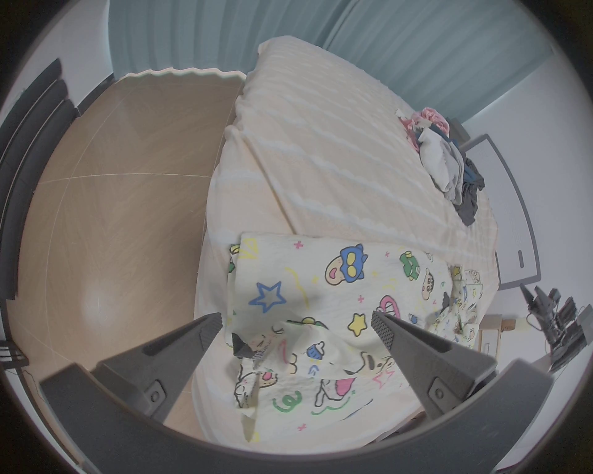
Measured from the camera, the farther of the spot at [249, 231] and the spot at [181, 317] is the spot at [181, 317].
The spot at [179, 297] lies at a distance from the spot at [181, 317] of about 0.068 m.
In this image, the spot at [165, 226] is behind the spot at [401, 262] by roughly 0.273 m.
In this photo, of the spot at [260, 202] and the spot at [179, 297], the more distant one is the spot at [179, 297].
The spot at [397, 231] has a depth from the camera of 0.237 m.
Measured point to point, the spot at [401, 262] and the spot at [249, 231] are 0.206 m apart.
